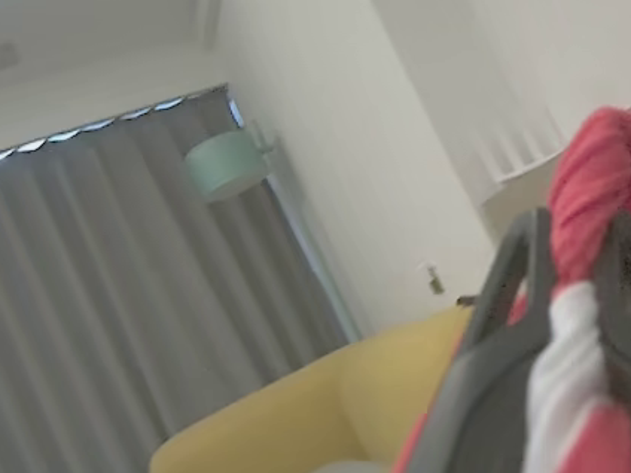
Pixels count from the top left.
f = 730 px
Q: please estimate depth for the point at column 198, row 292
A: 12.1 feet, roughly.
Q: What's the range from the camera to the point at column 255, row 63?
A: I'd say 10.7 feet.
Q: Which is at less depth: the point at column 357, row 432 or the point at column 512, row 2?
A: That would be the point at column 512, row 2.
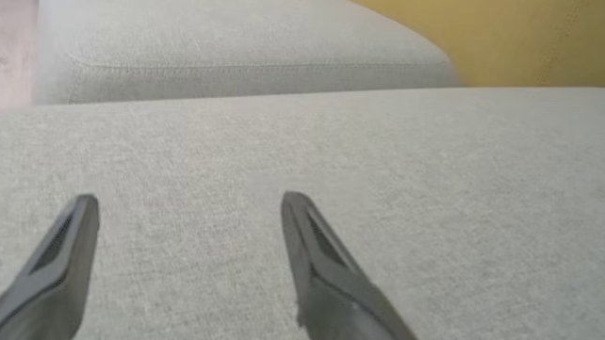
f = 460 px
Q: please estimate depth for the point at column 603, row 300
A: 0.6 feet, roughly.
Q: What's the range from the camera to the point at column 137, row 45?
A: I'd say 1.6 feet.
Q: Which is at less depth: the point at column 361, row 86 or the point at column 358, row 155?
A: That would be the point at column 358, row 155.
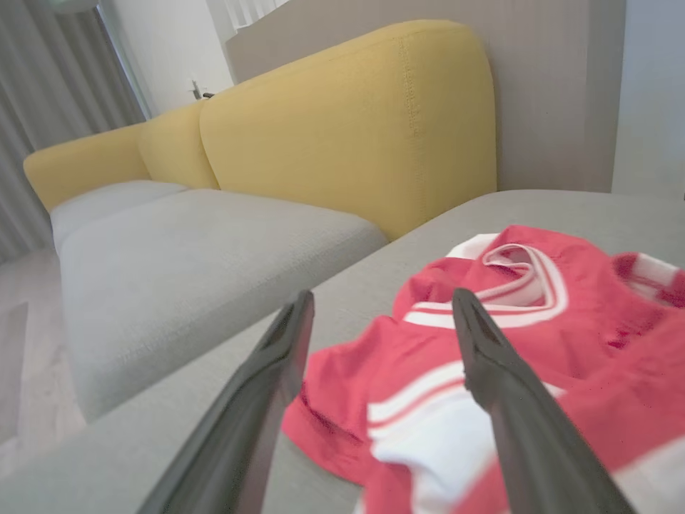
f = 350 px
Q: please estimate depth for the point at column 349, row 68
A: 2.3 feet, roughly.
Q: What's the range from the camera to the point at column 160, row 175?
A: I'd say 7.2 feet.
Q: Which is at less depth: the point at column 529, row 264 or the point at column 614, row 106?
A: That would be the point at column 529, row 264.
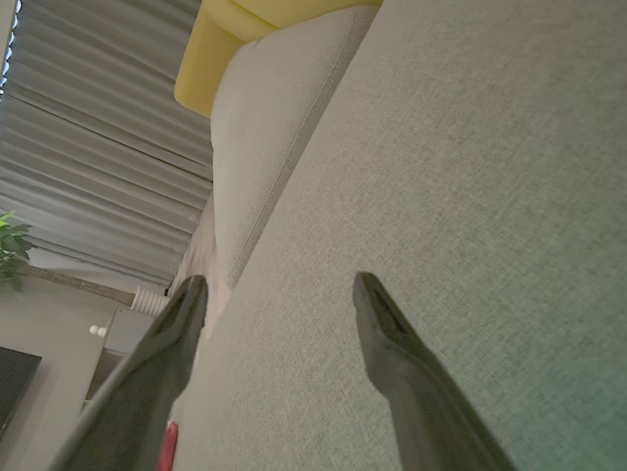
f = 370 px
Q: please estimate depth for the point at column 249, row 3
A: 4.2 feet, roughly.
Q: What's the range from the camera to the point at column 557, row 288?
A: I'd say 0.4 feet.
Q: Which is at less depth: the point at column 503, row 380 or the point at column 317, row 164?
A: That would be the point at column 503, row 380.
